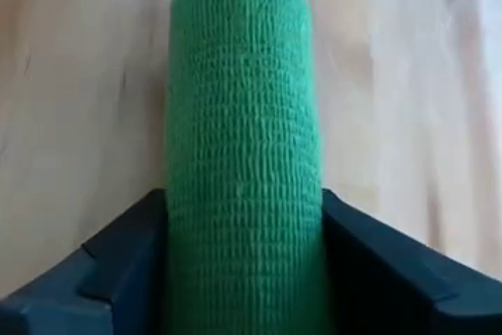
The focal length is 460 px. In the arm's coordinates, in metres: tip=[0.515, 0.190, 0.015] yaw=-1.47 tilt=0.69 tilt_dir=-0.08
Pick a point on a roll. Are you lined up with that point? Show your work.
Roll: at (243, 143)
Spot straight below the gripper: (242, 207)
Offset right in the image ~ -0.005 m
Offset up in the image ~ 0.010 m
Image right, in the arm's axes = (cos(yaw), sin(yaw)) = (cos(-1.47), sin(-1.47)) = (0.101, -0.995)
Image up, in the arm's axes = (-sin(yaw), cos(yaw)) = (0.995, 0.101)
Move = offset right * image right + offset up * image up = -0.005 * (0.101, -0.995) + 0.010 * (0.995, 0.101) = (0.009, 0.006) m
Goal = tip + move = (0.515, 0.190) + (0.009, 0.006) = (0.524, 0.196) m
Distance to move = sqrt(0.009**2 + 0.006**2) = 0.011 m
Lined up (within 0.02 m)? 0.011 < 0.02, so yes
